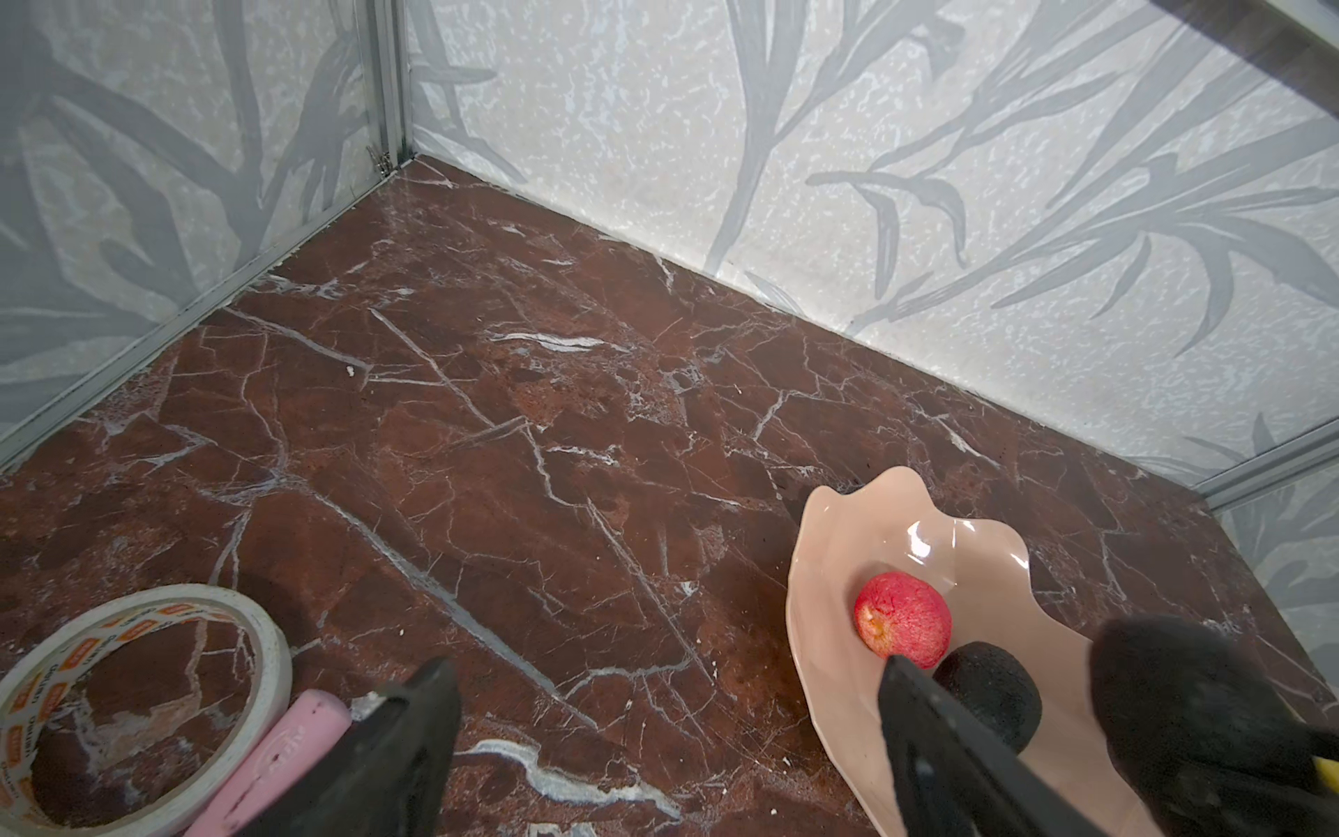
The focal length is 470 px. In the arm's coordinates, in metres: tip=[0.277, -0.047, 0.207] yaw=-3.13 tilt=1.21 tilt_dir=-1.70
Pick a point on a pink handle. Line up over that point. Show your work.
Pink handle: pixel (314, 722)
Where the gripper would land: (526, 790)
Offset right in the image ≈ -0.098 m
Offset up in the image ≈ 0.018 m
Image right, in the arm's axes = (cos(yaw), sin(yaw)) = (cos(-3.13), sin(-3.13)) = (-1.000, -0.012)
Image up, in the arm's axes = (-sin(yaw), cos(yaw)) = (0.012, -1.000)
Move = offset right * image right + offset up * image up = -0.098 * (-1.000, -0.012) + 0.018 * (0.012, -1.000) = (0.098, -0.017) m
Target = tip + move = (0.277, -0.047) + (0.098, -0.017) = (0.375, -0.064) m
Length of the move = sqrt(0.098^2 + (-0.017)^2) = 0.099 m
Lined up to begin with (within 0.02 m)? 0.099 >= 0.02, so no
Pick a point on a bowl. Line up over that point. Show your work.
Bowl: pixel (876, 530)
Where the gripper would land: (526, 790)
Offset right in the image ≈ 0.236 m
Offset up in the image ≈ 0.155 m
Image right, in the arm's axes = (cos(yaw), sin(yaw)) = (cos(-3.13), sin(-3.13)) = (-1.000, -0.012)
Image up, in the arm's axes = (-sin(yaw), cos(yaw)) = (0.012, -1.000)
Move = offset right * image right + offset up * image up = 0.236 * (-1.000, -0.012) + 0.155 * (0.012, -1.000) = (-0.234, -0.158) m
Target = tip + move = (0.277, -0.047) + (-0.234, -0.158) = (0.043, -0.205) m
Length of the move = sqrt((-0.234)^2 + (-0.158)^2) = 0.282 m
Lined up to begin with (within 0.02 m)? 0.282 >= 0.02, so no
